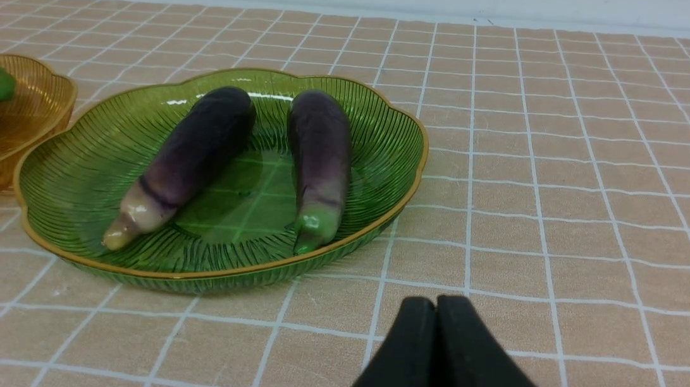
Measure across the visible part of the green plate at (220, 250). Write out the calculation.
True span ≈ 23.8 cm
Edge pixels: (23, 223), (427, 139)
Span in pixels = sqrt((427 - 23)^2 + (223 - 139)^2) = 413 px
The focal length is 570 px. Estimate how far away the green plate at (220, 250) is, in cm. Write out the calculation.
Distance = focal length * true span / span in pixels = 570 * 23.8 / 413 = 32.8 cm
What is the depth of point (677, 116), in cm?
52.7
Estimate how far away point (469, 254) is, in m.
0.356
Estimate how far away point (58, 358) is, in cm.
27.9
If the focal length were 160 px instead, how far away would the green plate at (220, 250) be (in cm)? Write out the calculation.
Distance = focal length * true span / span in pixels = 160 * 23.8 / 413 = 9.2 cm
